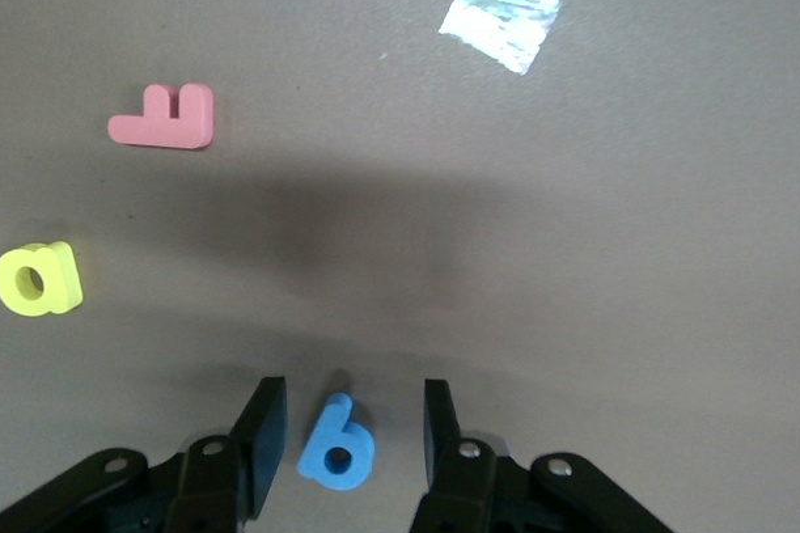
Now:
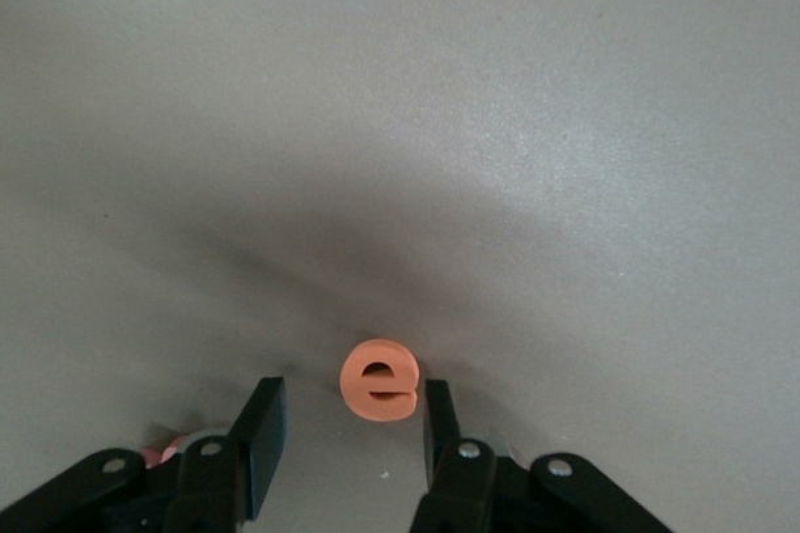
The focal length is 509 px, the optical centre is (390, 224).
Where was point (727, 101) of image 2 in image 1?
out of view
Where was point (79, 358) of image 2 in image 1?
[27, 38]
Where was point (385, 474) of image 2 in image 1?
[383, 56]
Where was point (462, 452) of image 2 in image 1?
on the gripper
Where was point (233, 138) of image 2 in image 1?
out of view
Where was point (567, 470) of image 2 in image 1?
on the gripper
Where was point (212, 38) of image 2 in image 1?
out of view
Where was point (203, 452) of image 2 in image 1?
on the gripper
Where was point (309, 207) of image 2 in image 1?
out of view
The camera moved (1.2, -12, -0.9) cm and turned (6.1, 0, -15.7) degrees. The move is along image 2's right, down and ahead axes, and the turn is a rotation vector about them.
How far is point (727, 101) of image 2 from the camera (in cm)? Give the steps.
Match in image 1: out of view, so can't triangulate
Depth ≈ 15.4 cm
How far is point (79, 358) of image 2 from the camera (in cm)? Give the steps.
Match in image 1: (27, 38)
Lens distortion: small
Without the rotation = (27, 38) rotated by (-6.1, 0, 15.7) degrees = (96, 11)
Parallax in y = 11 - 358 = -347 px
Pixels from centre = 11 - 224 = -213 px
Depth = (focal length × move down - pixels from centre × move ahead) / parallax = (509 × (-12) - (-213) × (-0.9)) / (-347) = (-6108 - 191.7) / (-347) = -6299.7 / (-347) = 18.2 cm
